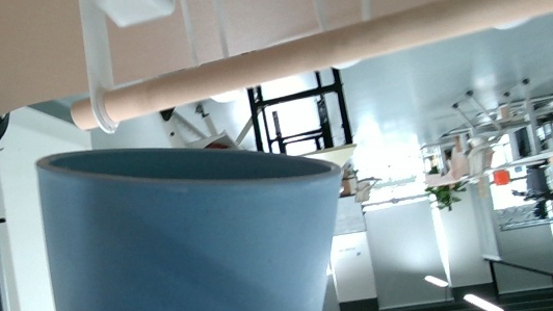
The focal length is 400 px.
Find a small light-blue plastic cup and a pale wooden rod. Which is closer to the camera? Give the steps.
Small light-blue plastic cup: pixel (187, 301), depth ≈ 8.6 cm
Pale wooden rod: pixel (323, 55), depth ≈ 15.1 cm
Depths: 8.6 < 15.1
Closer to the camera: small light-blue plastic cup
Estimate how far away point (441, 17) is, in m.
0.141
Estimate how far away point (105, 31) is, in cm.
18.0
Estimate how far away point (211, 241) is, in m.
0.082
